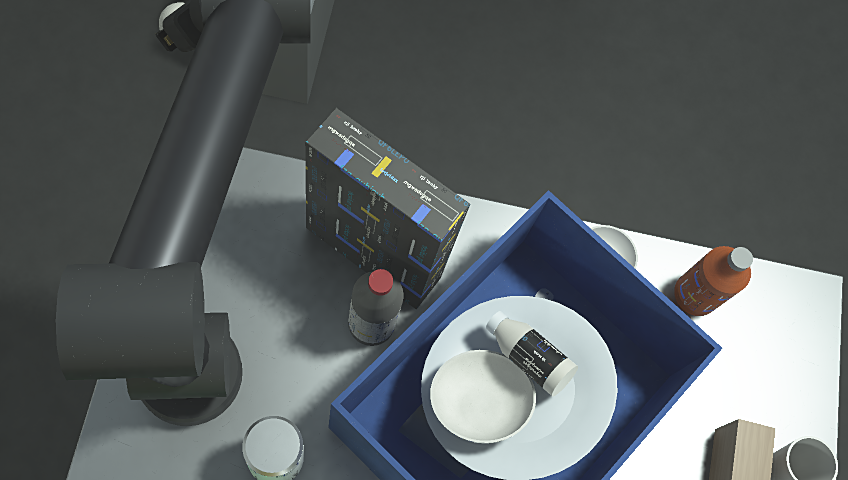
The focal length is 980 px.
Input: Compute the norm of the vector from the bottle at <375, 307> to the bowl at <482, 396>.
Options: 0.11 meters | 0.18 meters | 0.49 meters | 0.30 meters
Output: 0.18 meters
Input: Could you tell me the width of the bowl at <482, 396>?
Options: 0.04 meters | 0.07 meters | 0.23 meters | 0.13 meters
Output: 0.13 meters
